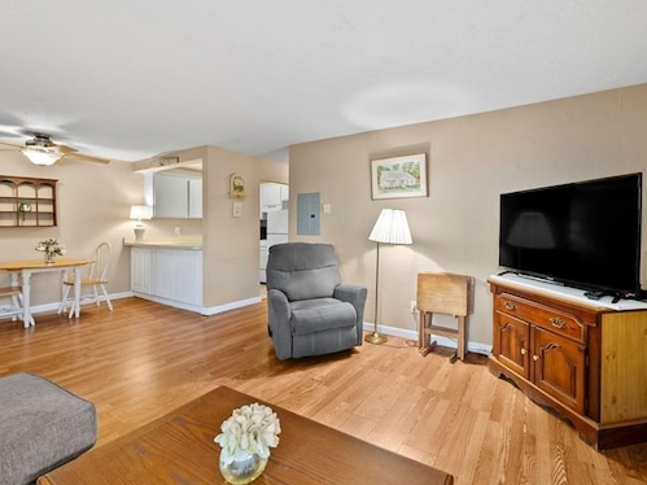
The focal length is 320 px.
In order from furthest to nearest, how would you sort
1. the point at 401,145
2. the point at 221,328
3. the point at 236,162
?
the point at 236,162, the point at 221,328, the point at 401,145

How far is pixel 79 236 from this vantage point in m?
5.01

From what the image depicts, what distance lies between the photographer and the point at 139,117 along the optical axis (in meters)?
3.21

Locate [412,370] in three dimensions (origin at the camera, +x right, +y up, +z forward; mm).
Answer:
(745, -1031, 2568)

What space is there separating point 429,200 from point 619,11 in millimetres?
1880

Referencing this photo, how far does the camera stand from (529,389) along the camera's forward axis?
79.9 inches

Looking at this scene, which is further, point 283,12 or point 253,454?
point 283,12

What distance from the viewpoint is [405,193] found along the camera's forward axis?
10.5ft

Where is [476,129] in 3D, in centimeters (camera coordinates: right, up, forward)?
(141, 104, 274)

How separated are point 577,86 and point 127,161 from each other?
19.3 ft

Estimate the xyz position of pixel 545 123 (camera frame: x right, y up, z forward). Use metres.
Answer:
(1.82, 0.97, 2.39)

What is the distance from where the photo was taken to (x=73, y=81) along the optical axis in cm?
245

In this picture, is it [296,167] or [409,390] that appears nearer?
[409,390]

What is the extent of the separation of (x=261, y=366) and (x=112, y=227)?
3923 millimetres

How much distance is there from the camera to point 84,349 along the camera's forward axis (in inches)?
128

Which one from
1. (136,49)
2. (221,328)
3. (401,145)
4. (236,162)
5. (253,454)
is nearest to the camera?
(253,454)

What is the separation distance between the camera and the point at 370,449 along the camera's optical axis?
1063mm

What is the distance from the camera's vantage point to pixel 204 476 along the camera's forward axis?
3.23 ft

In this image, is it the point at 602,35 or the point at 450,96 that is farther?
the point at 450,96

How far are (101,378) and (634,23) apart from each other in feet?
13.3

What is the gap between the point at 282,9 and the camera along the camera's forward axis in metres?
1.52

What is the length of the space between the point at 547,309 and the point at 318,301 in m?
1.88

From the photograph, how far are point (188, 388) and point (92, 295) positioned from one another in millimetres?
3423
